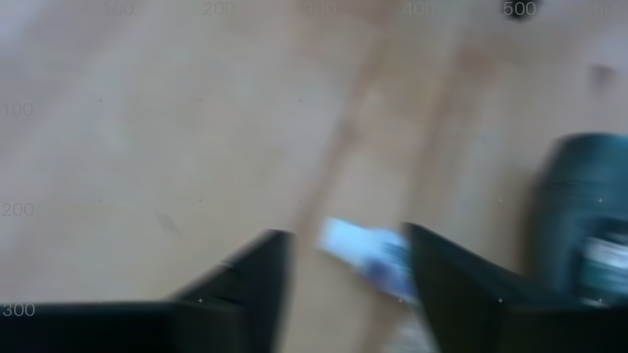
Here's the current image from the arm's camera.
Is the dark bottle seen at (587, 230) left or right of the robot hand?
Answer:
right
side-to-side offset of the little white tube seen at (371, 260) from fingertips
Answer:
right: 0.5 inches
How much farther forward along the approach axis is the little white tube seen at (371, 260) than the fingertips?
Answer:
approximately 0.8 inches
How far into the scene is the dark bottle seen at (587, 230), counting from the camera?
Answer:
approximately 5.2 inches
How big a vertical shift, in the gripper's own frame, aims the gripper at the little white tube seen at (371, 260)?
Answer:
down: 0.9 inches
